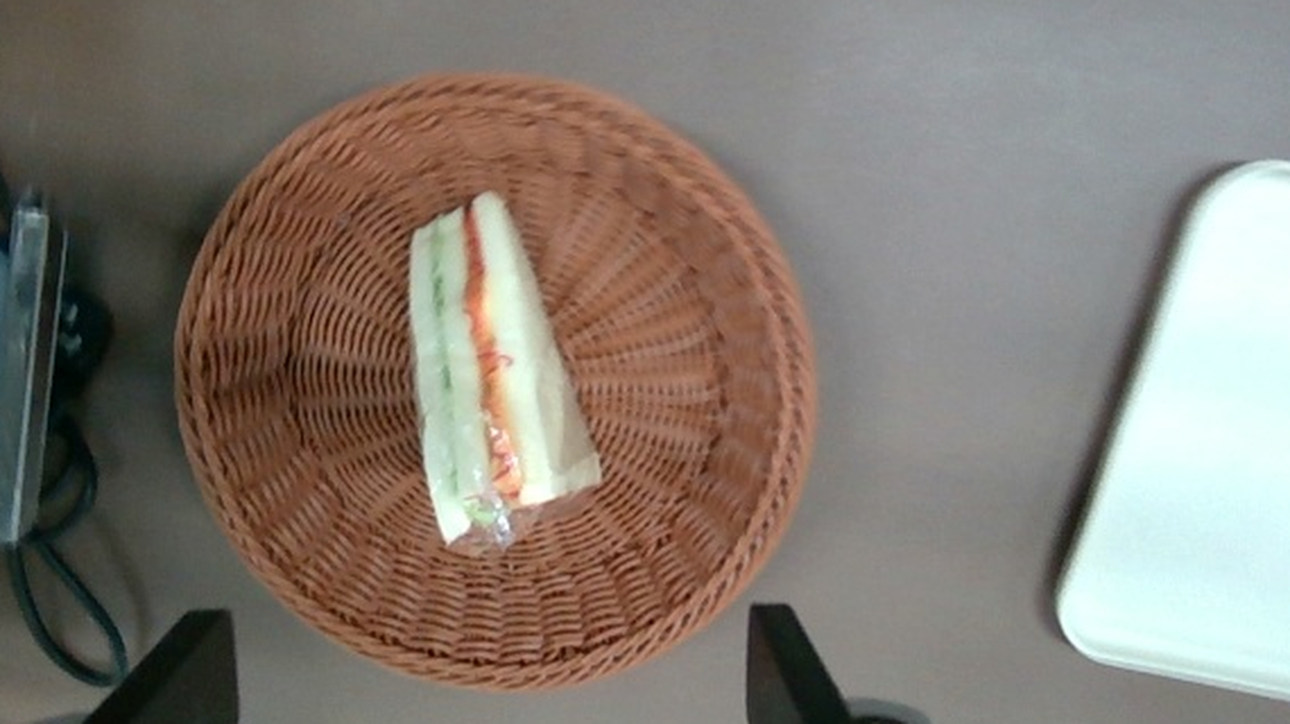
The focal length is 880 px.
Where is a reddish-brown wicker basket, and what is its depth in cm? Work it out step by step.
Position in the image: (673, 302)
Opposite edges: (177, 382), (813, 382)
Size in pixels = 813 - 177 = 636 px
Real size ≈ 28.7 cm
Depth = focal length * real size / size in pixels = 880 * 28.7 / 636 = 39.7 cm
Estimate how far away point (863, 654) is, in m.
0.478
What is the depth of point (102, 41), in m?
0.418
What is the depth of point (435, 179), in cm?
41.7
